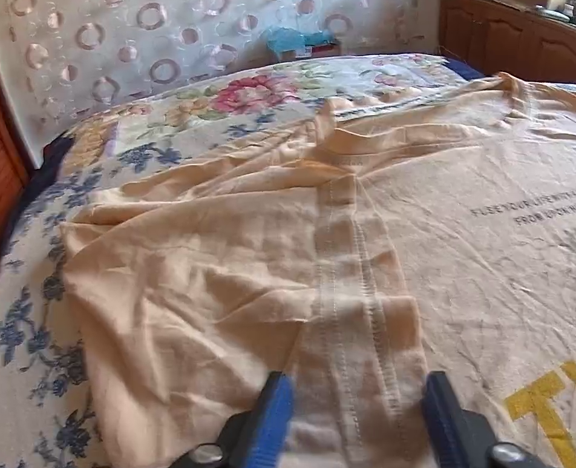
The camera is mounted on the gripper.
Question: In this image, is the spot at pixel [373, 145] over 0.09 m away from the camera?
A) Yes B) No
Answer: A)

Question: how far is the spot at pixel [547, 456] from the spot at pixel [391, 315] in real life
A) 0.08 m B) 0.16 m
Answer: A)

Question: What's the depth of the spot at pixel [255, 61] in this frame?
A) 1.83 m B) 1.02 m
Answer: A)

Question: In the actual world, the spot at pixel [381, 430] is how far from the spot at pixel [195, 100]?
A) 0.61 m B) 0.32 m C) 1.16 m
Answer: C)

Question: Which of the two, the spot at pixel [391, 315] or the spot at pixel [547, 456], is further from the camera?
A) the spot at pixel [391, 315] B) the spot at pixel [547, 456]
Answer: A)

